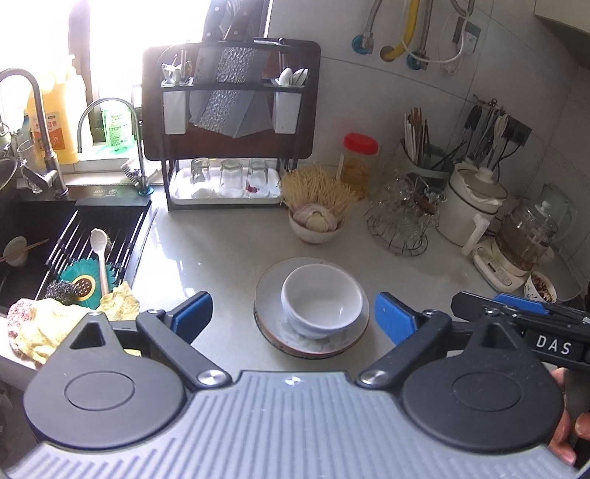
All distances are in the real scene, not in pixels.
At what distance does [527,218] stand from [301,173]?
586 millimetres

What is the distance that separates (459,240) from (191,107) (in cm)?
73.8

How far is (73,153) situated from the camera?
1.958 ft

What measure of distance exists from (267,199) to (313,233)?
0.581ft

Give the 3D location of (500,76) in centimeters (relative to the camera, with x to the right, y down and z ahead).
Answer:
(67.5, -51.1, 60.9)

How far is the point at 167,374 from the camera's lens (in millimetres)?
55

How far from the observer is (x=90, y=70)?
54.6 cm

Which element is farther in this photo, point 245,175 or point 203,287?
point 245,175

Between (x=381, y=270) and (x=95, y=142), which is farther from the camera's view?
(x=95, y=142)

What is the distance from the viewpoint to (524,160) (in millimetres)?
851

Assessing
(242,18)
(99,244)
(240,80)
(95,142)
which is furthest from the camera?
(95,142)

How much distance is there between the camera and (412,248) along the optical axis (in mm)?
638

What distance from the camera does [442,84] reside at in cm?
63.7

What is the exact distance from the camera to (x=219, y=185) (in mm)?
675

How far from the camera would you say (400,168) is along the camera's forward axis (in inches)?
28.51

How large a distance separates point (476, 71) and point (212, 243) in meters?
0.889

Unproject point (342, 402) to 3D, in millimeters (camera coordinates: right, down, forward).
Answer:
(10, 36, 50)
